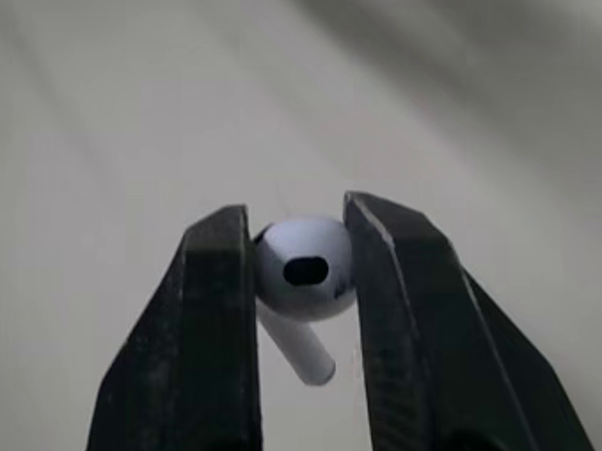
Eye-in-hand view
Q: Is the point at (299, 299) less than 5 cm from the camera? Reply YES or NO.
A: NO
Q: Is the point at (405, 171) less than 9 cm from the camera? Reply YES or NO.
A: NO
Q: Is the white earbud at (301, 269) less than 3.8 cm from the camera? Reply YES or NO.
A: NO
